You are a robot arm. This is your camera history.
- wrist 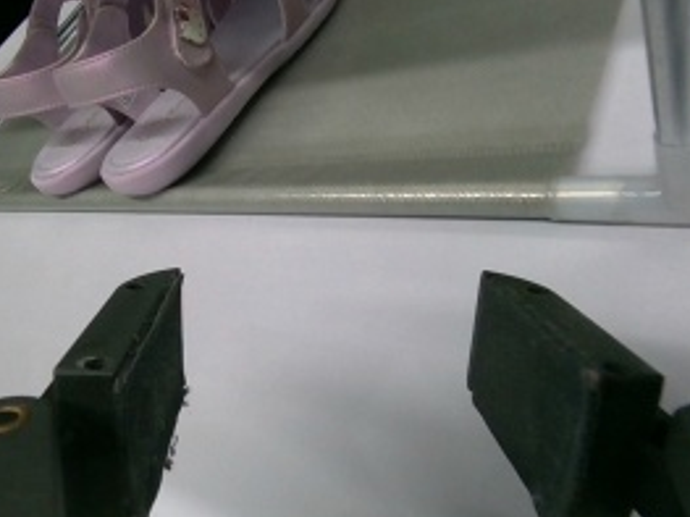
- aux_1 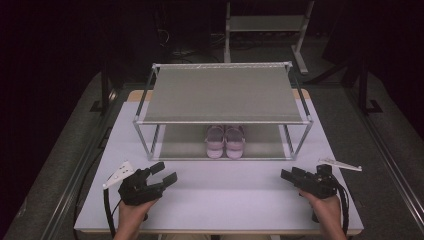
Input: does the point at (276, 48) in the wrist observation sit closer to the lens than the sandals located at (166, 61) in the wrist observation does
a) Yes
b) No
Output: b)
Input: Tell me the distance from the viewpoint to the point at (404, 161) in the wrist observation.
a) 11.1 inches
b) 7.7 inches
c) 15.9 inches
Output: b)
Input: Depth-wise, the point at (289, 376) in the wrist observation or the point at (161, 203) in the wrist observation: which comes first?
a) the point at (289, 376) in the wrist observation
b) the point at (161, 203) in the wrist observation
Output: a)
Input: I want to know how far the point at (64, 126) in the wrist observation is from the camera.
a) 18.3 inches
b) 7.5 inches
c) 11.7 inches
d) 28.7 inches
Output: c)
